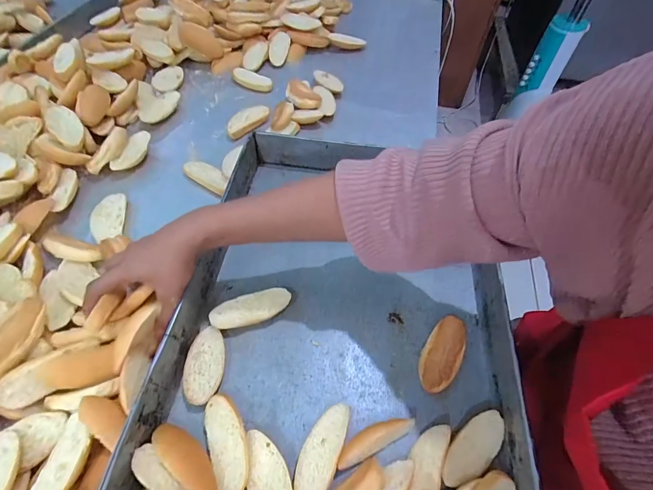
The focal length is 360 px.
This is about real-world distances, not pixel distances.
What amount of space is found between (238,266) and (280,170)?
0.647 ft

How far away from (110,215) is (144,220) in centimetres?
4.6

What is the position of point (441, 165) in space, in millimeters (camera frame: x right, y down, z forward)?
(95, -66, 298)

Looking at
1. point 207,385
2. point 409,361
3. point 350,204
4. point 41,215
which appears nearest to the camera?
point 350,204

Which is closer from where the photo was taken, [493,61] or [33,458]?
[33,458]

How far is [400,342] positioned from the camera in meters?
0.442

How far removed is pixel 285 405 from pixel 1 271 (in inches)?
15.69

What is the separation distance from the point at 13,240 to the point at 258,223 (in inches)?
14.27

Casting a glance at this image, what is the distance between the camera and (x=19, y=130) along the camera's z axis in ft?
1.878

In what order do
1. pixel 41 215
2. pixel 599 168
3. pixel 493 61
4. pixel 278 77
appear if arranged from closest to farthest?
1. pixel 599 168
2. pixel 41 215
3. pixel 278 77
4. pixel 493 61

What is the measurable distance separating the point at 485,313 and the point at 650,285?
0.244 m

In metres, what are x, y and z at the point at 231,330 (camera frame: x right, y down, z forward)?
(-0.115, 0.104, 0.435)

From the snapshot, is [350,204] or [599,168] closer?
[599,168]

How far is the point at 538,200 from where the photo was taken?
9.44 inches

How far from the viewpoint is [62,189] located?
0.546 metres

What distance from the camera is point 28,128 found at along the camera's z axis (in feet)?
1.904

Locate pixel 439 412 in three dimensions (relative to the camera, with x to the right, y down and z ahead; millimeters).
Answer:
(126, 185, 397)

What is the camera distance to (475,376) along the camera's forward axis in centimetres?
42.2

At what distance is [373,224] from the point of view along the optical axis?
343 millimetres

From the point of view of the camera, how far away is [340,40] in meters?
0.832

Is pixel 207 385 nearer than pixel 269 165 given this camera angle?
Yes

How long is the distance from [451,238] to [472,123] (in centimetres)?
158.3

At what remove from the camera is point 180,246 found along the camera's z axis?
359mm
